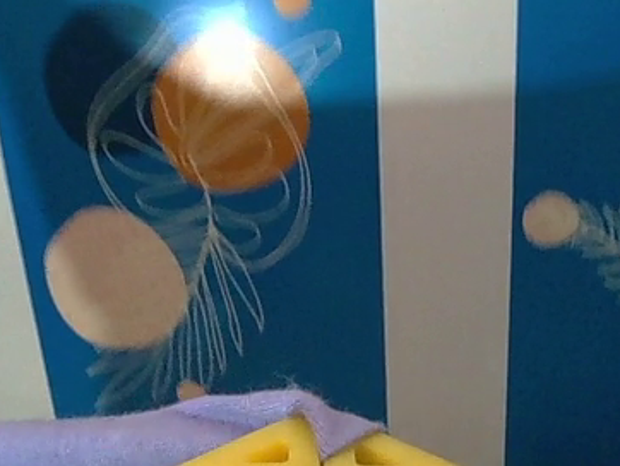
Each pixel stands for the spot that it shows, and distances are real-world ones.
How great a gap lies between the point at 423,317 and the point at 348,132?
0.667ft

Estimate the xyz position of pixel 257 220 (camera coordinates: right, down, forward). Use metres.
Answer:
(-0.053, -0.013, 0.692)

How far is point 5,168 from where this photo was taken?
741mm

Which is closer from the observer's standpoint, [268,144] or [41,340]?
[268,144]

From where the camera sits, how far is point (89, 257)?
2.474 ft

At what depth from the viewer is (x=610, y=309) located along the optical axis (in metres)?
0.640

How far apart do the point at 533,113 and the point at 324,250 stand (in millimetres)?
241

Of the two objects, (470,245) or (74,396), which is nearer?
(470,245)

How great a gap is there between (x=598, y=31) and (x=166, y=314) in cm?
52.0

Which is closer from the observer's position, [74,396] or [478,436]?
[478,436]

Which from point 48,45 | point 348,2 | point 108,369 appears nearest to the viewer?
point 348,2

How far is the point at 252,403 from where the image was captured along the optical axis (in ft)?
0.396

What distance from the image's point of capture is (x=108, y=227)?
73.6 centimetres

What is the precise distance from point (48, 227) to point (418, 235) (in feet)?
1.343

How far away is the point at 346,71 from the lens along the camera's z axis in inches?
24.47

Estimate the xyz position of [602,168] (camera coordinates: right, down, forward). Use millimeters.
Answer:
(263, -58, 600)

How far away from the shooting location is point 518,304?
25.96 inches

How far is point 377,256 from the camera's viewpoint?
67.6 cm

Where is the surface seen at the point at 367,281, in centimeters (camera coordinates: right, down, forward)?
(5.8, 4.9, 68.7)

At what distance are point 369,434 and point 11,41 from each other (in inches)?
28.19

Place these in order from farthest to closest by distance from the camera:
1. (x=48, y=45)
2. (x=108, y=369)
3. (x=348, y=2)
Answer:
1. (x=108, y=369)
2. (x=48, y=45)
3. (x=348, y=2)

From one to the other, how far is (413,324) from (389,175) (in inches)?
6.24

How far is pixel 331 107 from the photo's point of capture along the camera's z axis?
637mm
